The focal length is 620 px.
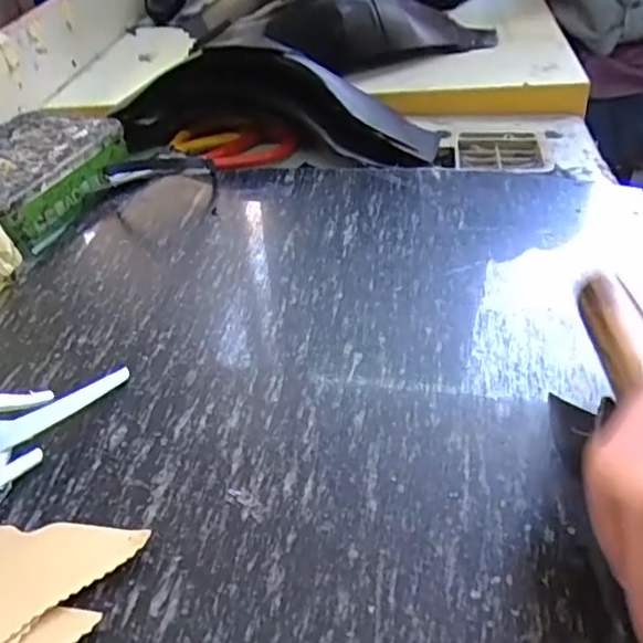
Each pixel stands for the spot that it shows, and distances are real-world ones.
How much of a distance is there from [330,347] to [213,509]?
0.354 ft

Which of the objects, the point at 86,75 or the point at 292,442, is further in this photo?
the point at 86,75

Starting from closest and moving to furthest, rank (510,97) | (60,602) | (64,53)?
1. (60,602)
2. (510,97)
3. (64,53)

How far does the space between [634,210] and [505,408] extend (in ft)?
0.674

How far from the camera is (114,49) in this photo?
2.586ft

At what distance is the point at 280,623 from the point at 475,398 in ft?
0.440

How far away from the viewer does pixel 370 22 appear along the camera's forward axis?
64.3cm

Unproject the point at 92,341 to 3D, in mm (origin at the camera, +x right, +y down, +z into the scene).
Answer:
(-126, 11, 344)

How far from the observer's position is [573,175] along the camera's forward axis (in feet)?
1.608

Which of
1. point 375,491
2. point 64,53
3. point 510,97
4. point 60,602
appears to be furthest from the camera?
point 64,53

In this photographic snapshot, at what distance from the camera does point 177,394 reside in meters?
0.309

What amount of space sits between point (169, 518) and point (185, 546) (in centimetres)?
1.5

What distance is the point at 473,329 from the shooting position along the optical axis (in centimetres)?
33.0

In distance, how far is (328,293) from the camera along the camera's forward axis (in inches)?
14.32

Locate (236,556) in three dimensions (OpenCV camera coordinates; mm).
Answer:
(-33, 91, 240)

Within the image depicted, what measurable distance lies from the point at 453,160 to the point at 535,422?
324mm

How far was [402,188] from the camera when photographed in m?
0.459

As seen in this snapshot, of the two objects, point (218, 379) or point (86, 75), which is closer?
point (218, 379)

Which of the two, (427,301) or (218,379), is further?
(427,301)

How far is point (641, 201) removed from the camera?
409mm

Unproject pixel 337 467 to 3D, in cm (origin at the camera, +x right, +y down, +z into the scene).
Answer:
(0.7, 6.3, 26.8)

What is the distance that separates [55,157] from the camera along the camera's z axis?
0.470m

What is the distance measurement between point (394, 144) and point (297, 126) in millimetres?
87
